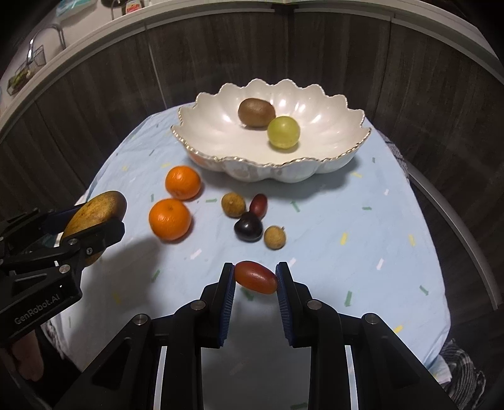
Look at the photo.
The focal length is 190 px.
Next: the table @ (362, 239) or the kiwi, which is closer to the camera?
table
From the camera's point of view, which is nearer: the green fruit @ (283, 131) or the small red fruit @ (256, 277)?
small red fruit
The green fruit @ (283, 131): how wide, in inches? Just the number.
1.8
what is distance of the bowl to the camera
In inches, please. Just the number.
11.0
